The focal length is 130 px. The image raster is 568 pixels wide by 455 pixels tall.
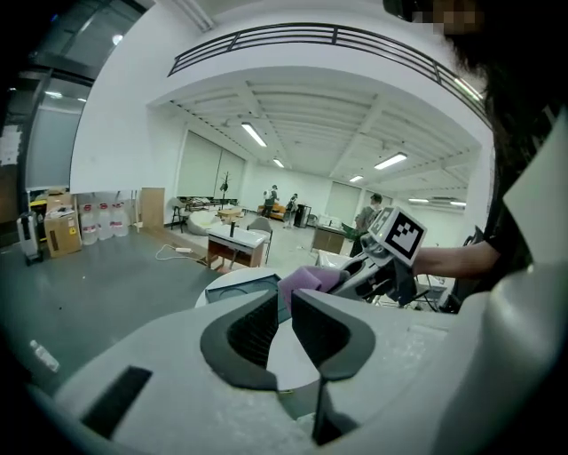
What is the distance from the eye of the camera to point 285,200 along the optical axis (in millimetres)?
4856

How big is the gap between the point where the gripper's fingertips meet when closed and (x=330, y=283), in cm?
12.4

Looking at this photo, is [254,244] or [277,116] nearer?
[254,244]

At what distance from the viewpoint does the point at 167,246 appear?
5.105 feet

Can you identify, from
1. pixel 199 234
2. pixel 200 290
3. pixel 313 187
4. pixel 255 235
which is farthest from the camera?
pixel 313 187

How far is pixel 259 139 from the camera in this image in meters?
2.77

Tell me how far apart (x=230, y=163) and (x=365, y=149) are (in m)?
4.31

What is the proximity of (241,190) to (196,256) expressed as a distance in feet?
12.09

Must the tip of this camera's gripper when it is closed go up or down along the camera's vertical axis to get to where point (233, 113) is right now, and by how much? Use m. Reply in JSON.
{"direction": "up", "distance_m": 2.423}

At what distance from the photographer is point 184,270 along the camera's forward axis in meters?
1.23

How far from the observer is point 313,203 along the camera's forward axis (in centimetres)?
474.3

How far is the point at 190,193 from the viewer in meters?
3.13

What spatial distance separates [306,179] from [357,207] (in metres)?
2.10

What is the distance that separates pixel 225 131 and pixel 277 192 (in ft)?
8.64

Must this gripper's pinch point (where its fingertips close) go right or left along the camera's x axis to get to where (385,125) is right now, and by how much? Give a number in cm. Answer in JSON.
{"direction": "right", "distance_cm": 166.5}

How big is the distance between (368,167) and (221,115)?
4.25m

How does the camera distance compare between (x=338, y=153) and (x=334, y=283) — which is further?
(x=338, y=153)

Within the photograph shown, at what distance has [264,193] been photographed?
15.556ft

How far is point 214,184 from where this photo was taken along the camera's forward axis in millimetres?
4005

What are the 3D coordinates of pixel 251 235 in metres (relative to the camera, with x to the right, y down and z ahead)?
(-0.373, 0.112, 1.469)

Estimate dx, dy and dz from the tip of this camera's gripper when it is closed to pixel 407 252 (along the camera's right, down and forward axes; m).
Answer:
(0.170, -0.015, 0.041)

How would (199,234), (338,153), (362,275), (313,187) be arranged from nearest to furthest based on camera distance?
(362,275) → (199,234) → (338,153) → (313,187)

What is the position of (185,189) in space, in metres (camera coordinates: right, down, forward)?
(-2.560, -0.939, 2.940)

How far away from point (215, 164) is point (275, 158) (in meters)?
2.02

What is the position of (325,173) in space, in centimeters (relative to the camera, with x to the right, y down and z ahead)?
(141.4, -183.2, 440.1)

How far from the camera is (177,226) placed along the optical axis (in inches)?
107.08
